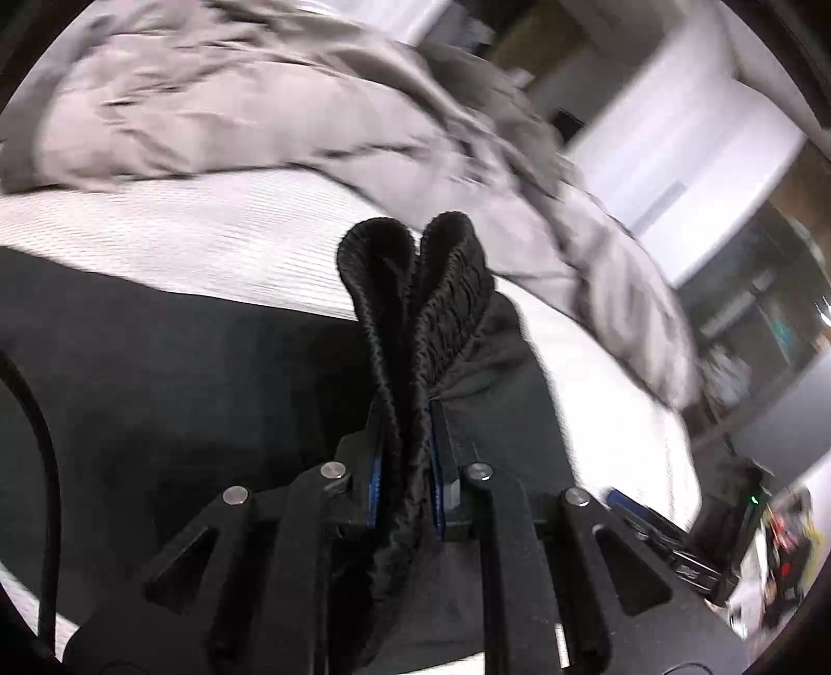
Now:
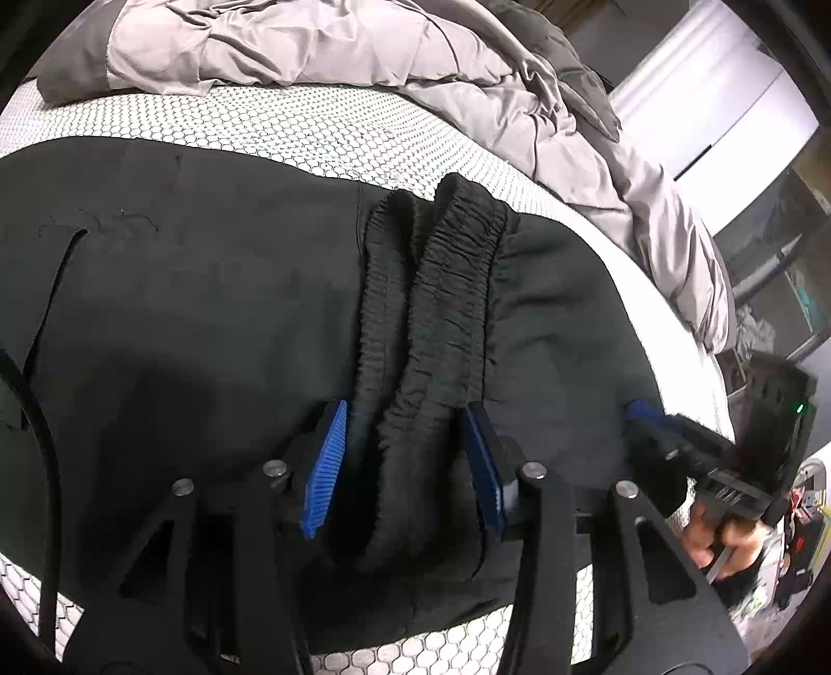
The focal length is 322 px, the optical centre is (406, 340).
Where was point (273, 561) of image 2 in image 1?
on the gripper
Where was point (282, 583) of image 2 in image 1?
on the gripper
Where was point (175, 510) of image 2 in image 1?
on the gripper
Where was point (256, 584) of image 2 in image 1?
on the gripper
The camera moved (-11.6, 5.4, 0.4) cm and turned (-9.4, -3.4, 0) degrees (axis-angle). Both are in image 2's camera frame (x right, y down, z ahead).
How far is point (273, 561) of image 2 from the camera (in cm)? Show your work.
Same point in image 1: it moves with the camera, so can't triangulate
Estimated depth ~ 5.0 cm
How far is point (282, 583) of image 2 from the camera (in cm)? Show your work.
Same point in image 1: it moves with the camera, so can't triangulate
Estimated depth ~ 4.6 cm
